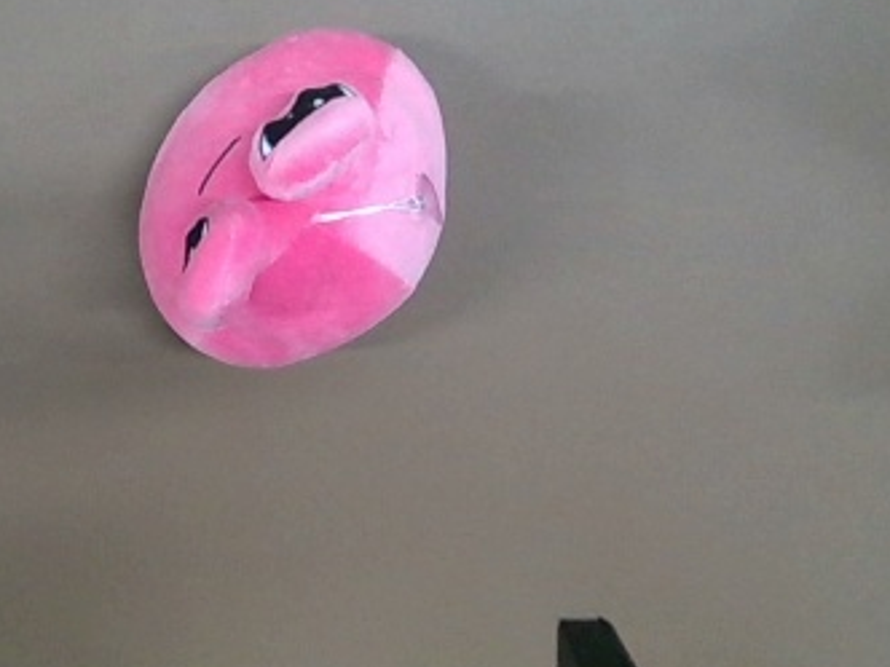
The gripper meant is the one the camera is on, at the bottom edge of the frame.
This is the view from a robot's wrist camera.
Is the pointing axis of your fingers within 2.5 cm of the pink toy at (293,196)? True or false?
False
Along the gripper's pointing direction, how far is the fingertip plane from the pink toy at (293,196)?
12.0 in
